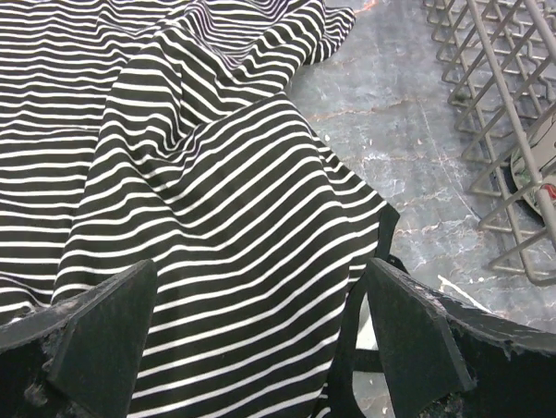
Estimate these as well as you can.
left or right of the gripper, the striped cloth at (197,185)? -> Left
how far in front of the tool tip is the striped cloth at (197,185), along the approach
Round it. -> 6 centimetres
